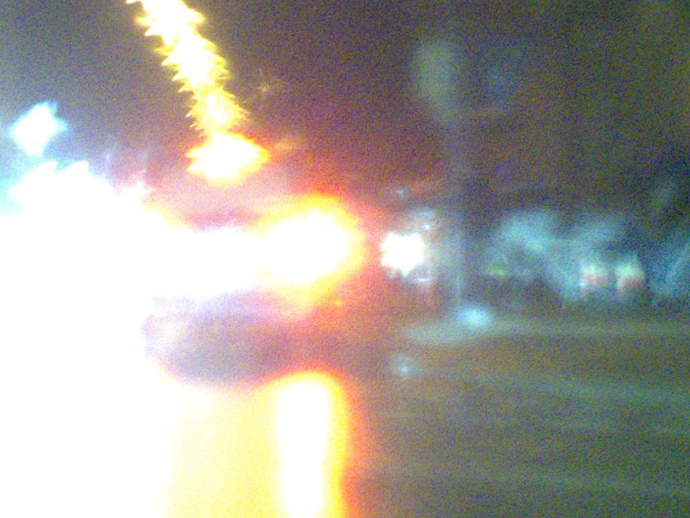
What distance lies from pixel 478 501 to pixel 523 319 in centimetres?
1516

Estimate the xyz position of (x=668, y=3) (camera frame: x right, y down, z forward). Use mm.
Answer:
(5669, -4442, 43910)

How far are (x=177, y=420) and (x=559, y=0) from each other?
37658 millimetres

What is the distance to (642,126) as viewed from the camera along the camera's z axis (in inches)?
2110

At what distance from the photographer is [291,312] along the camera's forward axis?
23574 mm

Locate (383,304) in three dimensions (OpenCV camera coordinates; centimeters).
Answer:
(48, 56, 3092)

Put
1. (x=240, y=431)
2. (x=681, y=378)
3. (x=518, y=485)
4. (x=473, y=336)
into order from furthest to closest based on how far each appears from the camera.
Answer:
(x=473, y=336) → (x=240, y=431) → (x=681, y=378) → (x=518, y=485)

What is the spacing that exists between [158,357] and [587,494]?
11357mm

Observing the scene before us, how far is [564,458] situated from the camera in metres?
13.8

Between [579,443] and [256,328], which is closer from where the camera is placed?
[579,443]

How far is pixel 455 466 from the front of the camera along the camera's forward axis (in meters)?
13.7

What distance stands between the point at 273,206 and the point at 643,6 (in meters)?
29.9

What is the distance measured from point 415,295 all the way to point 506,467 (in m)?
17.5

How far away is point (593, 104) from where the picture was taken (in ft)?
195

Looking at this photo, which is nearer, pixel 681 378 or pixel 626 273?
pixel 681 378

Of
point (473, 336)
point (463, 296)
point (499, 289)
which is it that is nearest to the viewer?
point (473, 336)

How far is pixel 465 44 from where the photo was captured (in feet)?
87.2

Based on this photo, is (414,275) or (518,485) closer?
(518,485)

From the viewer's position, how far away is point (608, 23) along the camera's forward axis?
5253 cm

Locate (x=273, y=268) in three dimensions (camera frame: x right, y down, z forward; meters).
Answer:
(-0.67, 0.09, 23.57)

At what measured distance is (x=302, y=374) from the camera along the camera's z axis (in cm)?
2357

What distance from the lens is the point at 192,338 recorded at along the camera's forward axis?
2352 cm

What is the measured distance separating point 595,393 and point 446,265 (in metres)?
11.1
